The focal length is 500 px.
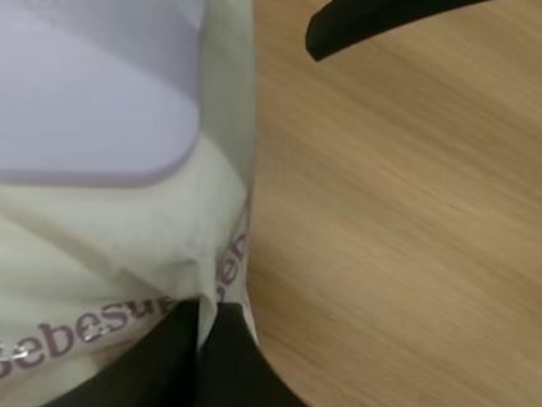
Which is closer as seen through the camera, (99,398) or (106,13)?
(99,398)

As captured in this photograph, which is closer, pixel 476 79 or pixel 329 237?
pixel 329 237

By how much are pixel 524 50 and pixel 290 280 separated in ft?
0.791

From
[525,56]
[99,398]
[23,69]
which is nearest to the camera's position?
[99,398]

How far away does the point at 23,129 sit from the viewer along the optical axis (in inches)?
3.66

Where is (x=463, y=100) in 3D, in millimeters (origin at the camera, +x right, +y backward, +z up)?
(106, -275, 57)

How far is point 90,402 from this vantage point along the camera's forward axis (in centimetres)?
7.1

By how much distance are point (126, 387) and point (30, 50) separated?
7.0 cm

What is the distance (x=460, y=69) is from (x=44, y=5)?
244 millimetres

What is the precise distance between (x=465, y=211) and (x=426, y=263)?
0.130 ft

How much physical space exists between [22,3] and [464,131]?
0.727ft

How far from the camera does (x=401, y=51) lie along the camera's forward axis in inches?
10.92

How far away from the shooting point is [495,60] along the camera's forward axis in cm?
30.3

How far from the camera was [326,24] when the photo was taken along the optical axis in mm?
123

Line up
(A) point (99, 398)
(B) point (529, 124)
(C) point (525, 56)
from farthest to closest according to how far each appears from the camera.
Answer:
(C) point (525, 56)
(B) point (529, 124)
(A) point (99, 398)

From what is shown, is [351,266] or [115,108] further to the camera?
[351,266]

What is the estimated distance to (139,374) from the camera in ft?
0.266

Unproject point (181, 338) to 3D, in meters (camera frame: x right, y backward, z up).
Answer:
(-0.017, -0.096, -0.026)

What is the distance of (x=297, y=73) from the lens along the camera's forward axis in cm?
24.2

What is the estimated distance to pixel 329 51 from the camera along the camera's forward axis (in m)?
0.127

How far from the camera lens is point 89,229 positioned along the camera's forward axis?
96 mm

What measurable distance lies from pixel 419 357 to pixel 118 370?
14.1 centimetres

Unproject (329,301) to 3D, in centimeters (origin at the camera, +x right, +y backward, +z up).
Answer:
(2.2, -19.1, -3.7)
